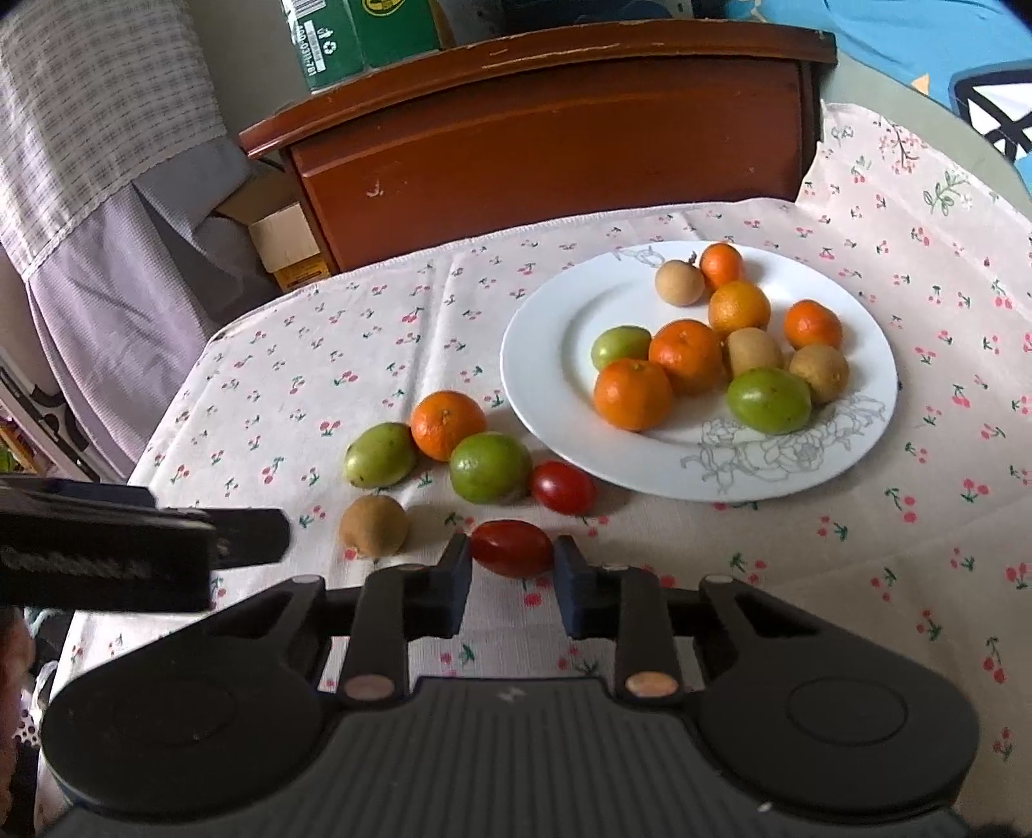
The brown kiwi vs the dark wooden cabinet located at 549,142: smaller in real life is the brown kiwi.
Horizontal move in the image needed to bring the brown kiwi to the white plate located at 554,360: right.
the on-screen vertical direction for getting the white plate located at 554,360 to the dark wooden cabinet located at 549,142 is up
